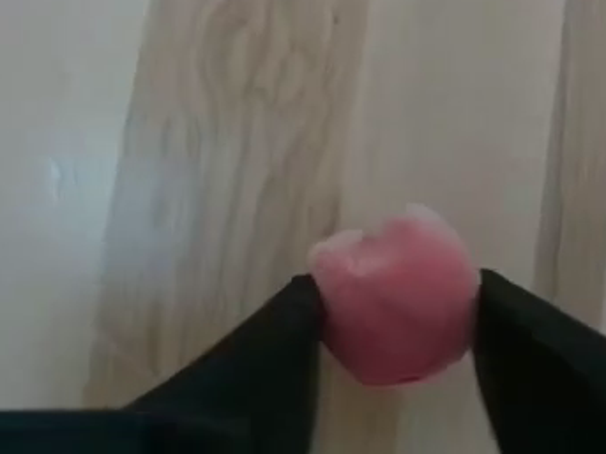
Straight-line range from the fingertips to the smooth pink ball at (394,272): 1.4 cm.
